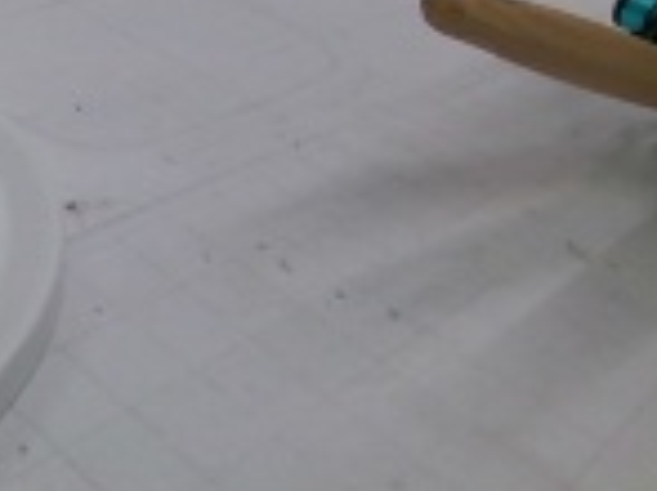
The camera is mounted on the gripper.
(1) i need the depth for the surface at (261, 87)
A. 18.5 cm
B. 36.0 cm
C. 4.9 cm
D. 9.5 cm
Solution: B
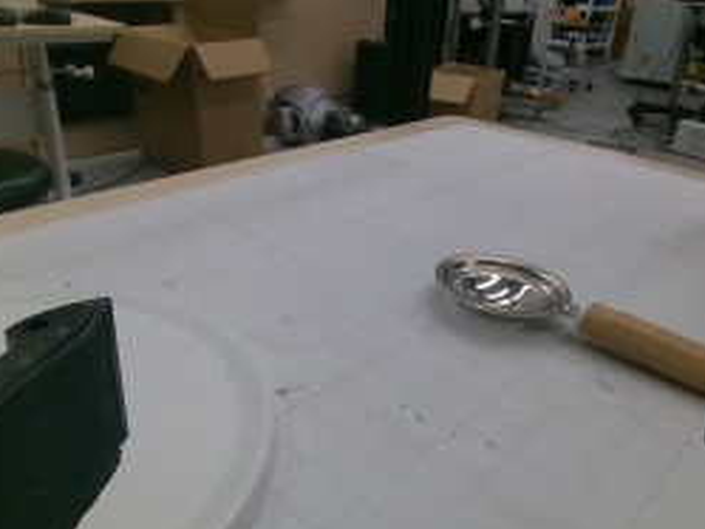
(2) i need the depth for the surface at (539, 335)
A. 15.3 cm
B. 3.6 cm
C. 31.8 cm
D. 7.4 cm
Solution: C
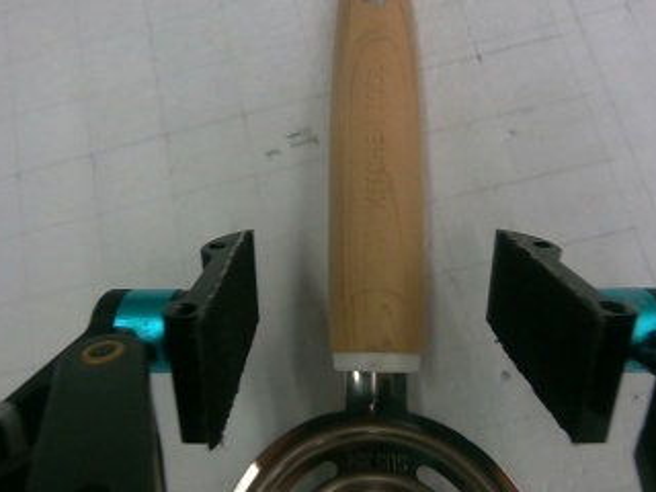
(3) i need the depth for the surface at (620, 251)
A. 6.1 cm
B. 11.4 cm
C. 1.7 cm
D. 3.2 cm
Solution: B
